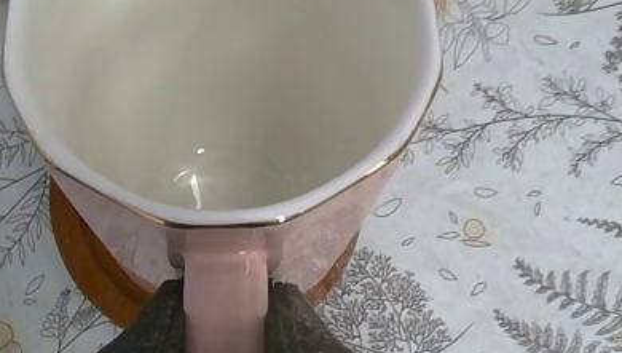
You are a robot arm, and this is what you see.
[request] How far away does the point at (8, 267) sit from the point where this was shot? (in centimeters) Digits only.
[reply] 23.7
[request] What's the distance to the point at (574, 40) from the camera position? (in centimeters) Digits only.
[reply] 27.0
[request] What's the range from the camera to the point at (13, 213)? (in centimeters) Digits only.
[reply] 24.0
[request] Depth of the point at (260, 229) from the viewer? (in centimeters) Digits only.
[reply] 11.2
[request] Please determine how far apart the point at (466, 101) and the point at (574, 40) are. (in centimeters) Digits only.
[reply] 4.8
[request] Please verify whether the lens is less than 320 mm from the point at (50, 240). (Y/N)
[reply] Y.
